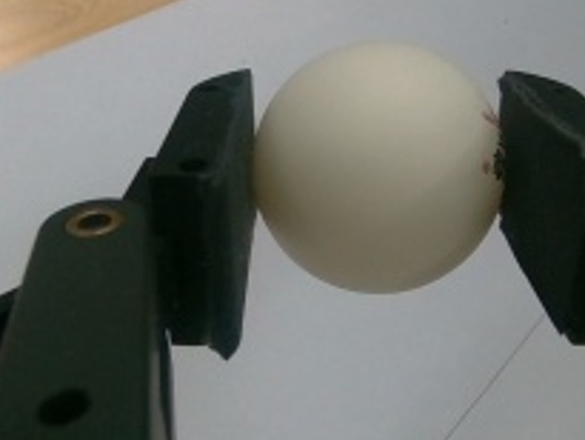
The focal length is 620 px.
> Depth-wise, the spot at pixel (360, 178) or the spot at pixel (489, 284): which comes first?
Should be the spot at pixel (360, 178).
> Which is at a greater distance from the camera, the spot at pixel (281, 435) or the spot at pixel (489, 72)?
That's the spot at pixel (489, 72).
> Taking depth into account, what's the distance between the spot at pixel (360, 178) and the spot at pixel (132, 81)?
Somewhere around 29.0 cm.
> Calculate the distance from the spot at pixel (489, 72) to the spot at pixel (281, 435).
roughly 28.7 cm
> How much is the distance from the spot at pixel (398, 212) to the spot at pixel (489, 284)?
Somewhere around 22.1 cm.
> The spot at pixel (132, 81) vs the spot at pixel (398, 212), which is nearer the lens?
That's the spot at pixel (398, 212).
